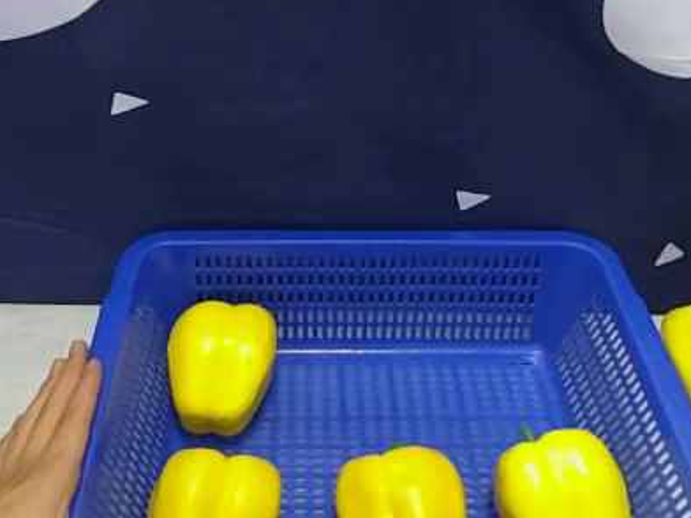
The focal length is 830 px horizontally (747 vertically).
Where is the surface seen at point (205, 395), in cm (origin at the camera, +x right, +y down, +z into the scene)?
(-9.2, 9.6, 56.1)

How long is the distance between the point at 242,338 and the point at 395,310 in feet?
0.407

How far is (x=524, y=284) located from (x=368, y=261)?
4.62 inches

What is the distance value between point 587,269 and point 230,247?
0.252 metres

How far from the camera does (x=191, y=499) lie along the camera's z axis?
49.2cm

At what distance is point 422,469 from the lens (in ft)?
1.670

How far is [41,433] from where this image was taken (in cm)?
46.9

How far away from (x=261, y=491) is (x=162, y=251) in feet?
0.598

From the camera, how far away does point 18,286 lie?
2.197 feet

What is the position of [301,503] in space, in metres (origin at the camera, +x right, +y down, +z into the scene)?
(-0.029, 0.169, 0.570)

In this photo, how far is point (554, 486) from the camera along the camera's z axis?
514 millimetres

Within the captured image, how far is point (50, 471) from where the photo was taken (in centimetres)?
44.4

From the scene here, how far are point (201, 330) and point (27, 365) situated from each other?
162 mm

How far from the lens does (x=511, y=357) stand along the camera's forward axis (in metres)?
0.654

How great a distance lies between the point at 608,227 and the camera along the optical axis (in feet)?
2.100

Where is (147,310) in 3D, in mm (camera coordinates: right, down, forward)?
(-136, 38, 579)

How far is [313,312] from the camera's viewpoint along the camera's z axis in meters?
0.641
